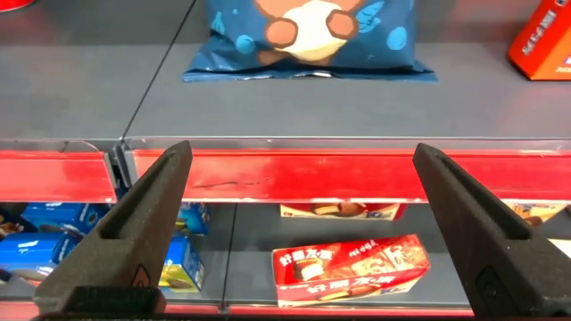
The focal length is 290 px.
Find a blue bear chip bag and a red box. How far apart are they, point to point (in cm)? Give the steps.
Blue bear chip bag: pixel (280, 38), depth ≈ 22.0 cm
Red box: pixel (337, 271), depth ≈ 45.4 cm
Difference in the image plane ≈ 28.0 cm
Depth difference = 45.4 − 22.0 = 23.4 cm
Total distance = √(difference in the image plane² + depth difference²) = √(28.0² + 23.4²) = 36.5 cm
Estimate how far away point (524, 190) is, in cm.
21.4
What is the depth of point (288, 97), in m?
0.239
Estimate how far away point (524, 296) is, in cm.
6.6
